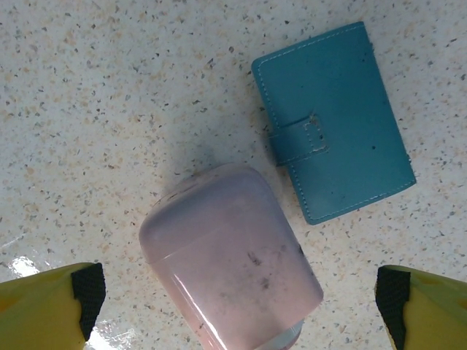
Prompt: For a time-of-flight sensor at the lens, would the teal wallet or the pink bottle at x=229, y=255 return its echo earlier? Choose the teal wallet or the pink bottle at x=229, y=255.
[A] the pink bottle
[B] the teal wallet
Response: A

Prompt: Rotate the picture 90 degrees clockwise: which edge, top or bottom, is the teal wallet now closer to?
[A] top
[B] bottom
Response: B

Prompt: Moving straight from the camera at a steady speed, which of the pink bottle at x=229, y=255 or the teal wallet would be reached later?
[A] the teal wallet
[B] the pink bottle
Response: A

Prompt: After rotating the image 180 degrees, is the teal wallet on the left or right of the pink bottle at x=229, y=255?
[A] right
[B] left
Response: B

